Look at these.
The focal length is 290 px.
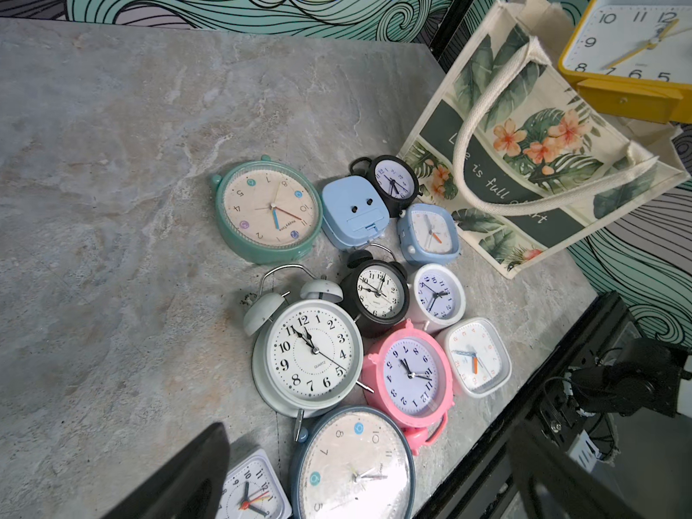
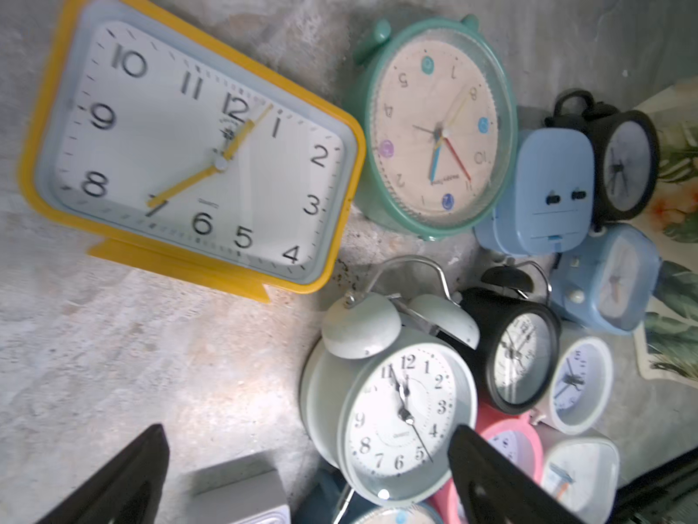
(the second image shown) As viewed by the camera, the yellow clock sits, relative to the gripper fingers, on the left.
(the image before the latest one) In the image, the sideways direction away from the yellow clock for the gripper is left.
